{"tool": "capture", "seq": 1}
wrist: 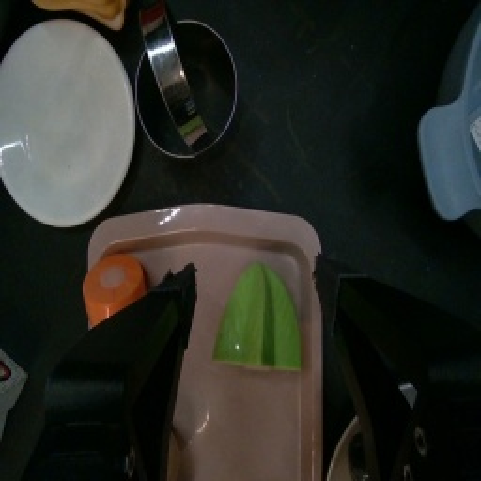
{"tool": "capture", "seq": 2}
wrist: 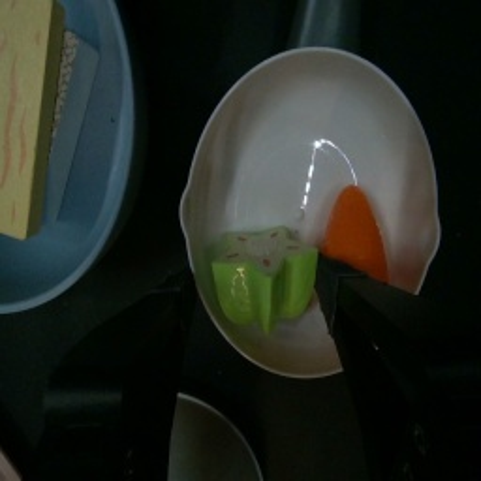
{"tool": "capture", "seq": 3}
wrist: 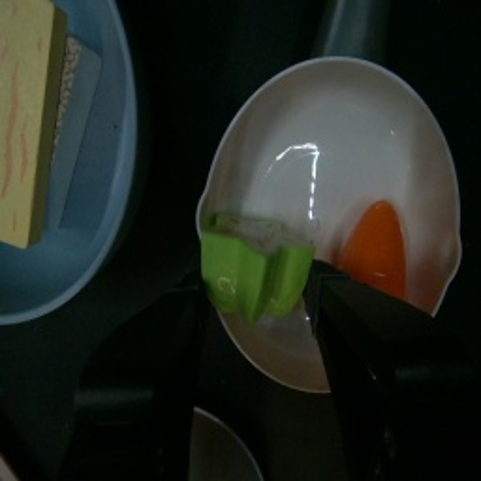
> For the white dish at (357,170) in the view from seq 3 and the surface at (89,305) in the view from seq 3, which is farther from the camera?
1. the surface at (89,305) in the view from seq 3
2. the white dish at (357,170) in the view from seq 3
1.
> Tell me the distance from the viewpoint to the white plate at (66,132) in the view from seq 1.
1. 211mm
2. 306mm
1.
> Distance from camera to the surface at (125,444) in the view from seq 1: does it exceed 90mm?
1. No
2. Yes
1.
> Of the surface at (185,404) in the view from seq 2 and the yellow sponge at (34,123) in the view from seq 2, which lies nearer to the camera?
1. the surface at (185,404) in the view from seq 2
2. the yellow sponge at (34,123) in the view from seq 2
2.
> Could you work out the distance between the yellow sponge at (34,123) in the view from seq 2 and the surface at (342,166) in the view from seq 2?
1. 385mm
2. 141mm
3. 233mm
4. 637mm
2.
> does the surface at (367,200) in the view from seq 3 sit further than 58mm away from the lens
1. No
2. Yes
2.
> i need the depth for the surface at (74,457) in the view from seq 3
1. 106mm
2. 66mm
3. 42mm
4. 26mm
2.
